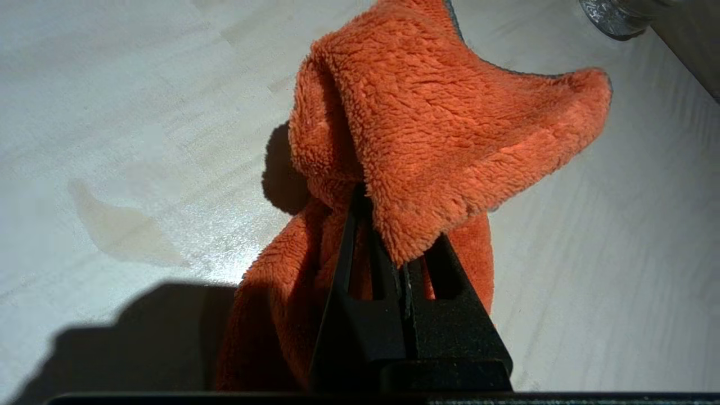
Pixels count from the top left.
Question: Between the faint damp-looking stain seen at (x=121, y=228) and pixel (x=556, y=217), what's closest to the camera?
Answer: The nearer one is the faint damp-looking stain seen at (x=121, y=228).

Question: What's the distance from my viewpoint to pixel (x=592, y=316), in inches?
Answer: The depth is 8.6 in.

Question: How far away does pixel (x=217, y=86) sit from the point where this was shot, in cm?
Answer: 17.8 cm, roughly.

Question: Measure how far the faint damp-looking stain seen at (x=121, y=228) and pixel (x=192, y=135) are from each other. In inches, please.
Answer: Best guess: 2.0 in.

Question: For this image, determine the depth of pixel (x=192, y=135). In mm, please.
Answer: Roughly 165 mm from the viewpoint.

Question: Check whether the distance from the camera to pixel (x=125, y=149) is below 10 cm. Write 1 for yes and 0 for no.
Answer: 0

